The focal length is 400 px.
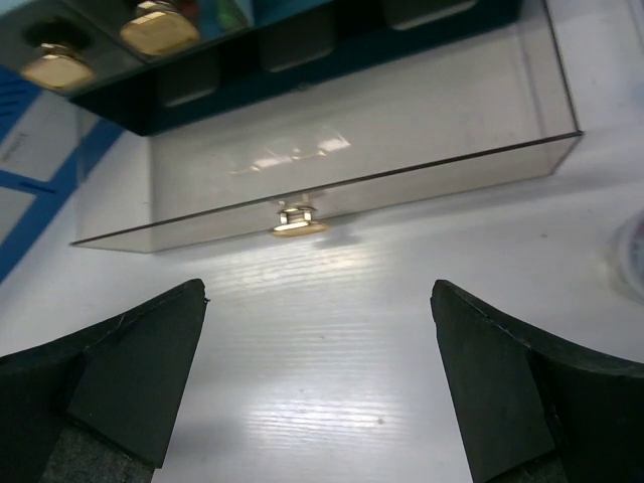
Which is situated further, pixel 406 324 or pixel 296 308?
pixel 296 308

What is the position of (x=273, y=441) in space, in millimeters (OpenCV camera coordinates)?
(-42, 149, 290)

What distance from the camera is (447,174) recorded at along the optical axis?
0.834ft

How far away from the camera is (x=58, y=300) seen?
38.1 centimetres

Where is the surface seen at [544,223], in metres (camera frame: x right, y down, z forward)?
(0.137, -0.010, 0.251)

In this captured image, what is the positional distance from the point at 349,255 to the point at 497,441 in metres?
0.205

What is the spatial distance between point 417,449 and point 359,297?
10.6cm

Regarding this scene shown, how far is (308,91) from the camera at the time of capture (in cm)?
32.2

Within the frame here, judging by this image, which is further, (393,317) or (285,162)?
(285,162)

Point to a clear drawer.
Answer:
[352,122]

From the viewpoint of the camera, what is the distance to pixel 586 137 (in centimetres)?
25.0

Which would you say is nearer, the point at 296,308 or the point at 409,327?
the point at 409,327

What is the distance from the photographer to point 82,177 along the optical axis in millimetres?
388

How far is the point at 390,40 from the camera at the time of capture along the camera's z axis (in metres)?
0.302

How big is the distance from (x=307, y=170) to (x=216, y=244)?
9.8 cm

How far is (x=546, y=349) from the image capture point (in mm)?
80

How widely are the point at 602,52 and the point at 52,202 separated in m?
0.477

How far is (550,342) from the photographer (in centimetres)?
8.5
